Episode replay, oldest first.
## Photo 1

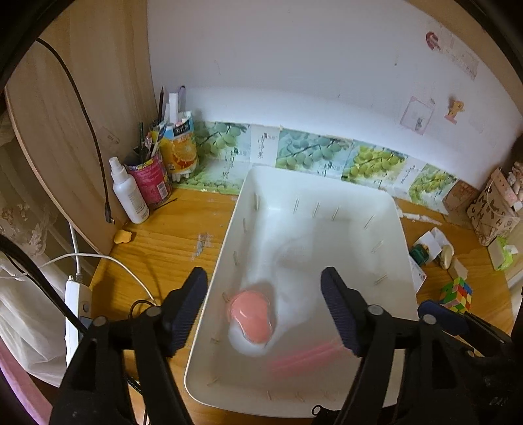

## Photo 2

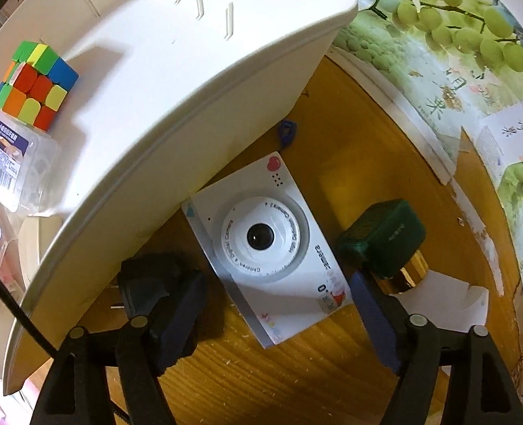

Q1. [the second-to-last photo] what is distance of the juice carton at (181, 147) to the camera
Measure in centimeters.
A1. 33.2 cm

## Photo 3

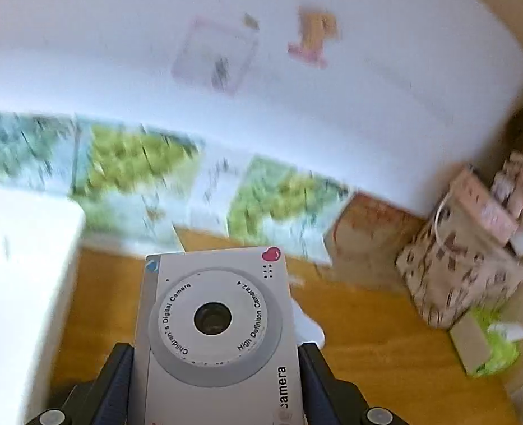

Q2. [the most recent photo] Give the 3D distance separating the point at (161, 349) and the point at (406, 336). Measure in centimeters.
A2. 43.5 cm

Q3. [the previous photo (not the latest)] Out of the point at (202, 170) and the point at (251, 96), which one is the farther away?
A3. the point at (202, 170)

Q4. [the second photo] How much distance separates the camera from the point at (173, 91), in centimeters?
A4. 13.3 cm

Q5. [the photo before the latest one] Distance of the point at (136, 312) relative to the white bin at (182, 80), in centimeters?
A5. 14.3 cm

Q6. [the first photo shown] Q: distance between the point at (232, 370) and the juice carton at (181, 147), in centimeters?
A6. 36.5 cm

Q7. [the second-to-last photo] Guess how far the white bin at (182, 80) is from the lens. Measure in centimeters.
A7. 13.4 cm

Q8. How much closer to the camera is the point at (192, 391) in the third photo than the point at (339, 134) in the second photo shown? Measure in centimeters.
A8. 4.3 cm

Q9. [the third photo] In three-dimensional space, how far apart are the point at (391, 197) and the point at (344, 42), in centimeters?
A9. 24.7 cm

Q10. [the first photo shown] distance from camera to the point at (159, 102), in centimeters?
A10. 31.2 cm

